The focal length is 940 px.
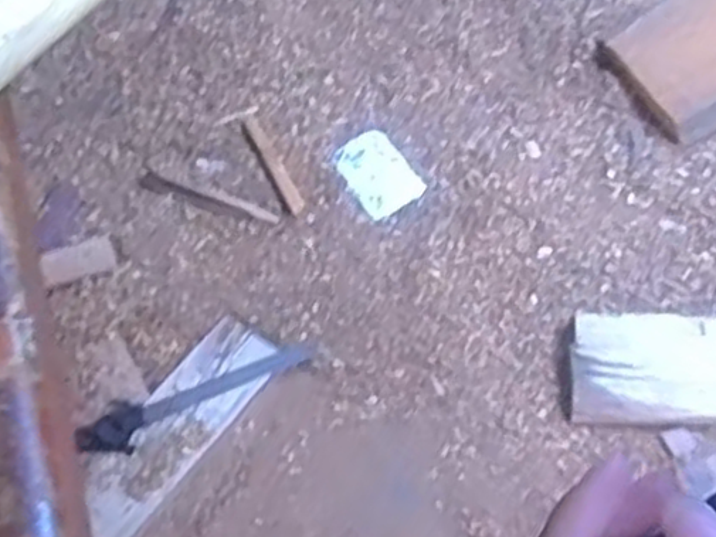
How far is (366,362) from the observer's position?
3.850ft

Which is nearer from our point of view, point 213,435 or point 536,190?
point 213,435

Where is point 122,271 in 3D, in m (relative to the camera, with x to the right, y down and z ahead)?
(-0.299, 0.001, 1.212)

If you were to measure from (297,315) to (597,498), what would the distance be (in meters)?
0.965

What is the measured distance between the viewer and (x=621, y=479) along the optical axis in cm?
24.8

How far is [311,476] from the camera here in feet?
3.661

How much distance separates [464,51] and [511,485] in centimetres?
64.2

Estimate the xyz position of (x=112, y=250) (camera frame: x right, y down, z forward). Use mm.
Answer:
(-317, -26, 1231)

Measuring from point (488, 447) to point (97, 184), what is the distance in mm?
624

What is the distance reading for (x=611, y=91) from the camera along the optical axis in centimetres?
135.7

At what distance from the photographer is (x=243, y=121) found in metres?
1.318

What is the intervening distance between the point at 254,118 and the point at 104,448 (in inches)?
19.59

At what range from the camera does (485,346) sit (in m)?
1.184

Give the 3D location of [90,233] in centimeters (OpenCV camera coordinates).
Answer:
(-35.1, -4.9, 124.5)

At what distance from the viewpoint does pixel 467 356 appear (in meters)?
1.179

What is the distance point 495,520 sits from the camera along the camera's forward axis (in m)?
1.095

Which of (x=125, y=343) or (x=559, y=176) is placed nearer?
(x=125, y=343)

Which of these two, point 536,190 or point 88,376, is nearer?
point 88,376

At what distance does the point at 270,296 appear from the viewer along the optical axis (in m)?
1.213

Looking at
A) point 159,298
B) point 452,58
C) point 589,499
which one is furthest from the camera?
point 452,58

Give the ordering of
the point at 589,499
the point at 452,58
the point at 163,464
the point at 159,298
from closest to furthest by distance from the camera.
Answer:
the point at 589,499, the point at 163,464, the point at 159,298, the point at 452,58

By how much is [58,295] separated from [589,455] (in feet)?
2.221

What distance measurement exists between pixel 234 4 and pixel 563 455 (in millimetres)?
814
